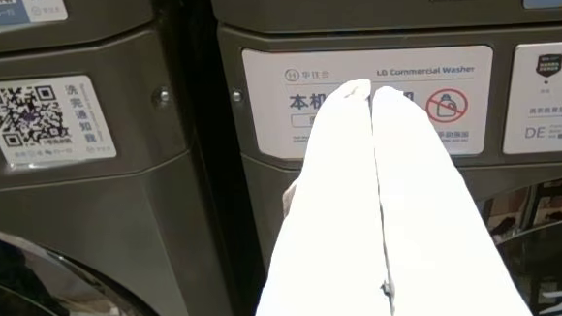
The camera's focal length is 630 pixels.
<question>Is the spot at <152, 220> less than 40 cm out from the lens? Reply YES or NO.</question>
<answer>NO.</answer>
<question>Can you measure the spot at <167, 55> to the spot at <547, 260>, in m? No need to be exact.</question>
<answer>0.44 m.</answer>
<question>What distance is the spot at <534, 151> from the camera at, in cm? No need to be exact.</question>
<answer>54 cm.</answer>
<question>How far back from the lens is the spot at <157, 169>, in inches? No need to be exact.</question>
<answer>24 in.</answer>
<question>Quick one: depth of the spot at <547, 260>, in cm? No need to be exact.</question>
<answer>66 cm.</answer>
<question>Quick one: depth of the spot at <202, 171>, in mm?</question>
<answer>650 mm.</answer>
